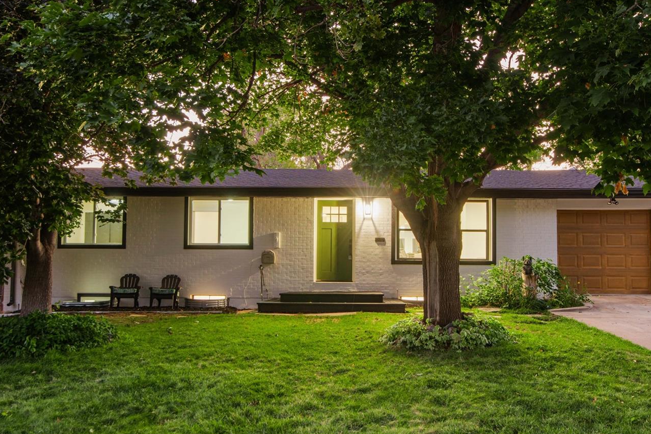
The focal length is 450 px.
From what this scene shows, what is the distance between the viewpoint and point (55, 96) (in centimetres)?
591

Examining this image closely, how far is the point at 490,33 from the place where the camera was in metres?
6.56

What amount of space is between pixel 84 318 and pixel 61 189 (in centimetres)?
210

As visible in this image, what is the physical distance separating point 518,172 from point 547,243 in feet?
9.98

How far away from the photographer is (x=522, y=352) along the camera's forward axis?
602cm

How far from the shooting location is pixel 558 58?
4275 millimetres

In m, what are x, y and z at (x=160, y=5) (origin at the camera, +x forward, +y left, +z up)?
(4.59, 1.66, 2.11)

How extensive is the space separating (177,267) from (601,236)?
11.4 m

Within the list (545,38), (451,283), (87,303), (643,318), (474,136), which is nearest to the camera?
(474,136)

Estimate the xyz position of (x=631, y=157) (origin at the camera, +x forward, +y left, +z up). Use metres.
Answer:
(4.80, -3.29, 0.63)

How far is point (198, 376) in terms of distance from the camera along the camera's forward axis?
203 inches

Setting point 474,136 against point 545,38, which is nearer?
point 474,136

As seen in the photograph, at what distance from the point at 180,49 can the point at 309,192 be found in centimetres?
662

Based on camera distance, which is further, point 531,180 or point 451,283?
point 531,180

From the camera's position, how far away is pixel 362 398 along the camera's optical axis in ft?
14.7

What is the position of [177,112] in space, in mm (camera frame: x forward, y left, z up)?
(4339, 1419, 990)

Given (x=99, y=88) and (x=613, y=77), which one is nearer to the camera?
(x=613, y=77)

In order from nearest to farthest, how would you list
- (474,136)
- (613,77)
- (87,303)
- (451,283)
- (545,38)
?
1. (613,77)
2. (474,136)
3. (545,38)
4. (451,283)
5. (87,303)

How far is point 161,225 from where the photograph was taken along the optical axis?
11842mm

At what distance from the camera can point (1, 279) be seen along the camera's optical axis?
6029mm

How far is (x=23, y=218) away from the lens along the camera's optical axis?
245 inches

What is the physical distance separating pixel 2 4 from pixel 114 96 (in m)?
2.91

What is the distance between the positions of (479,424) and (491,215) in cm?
873
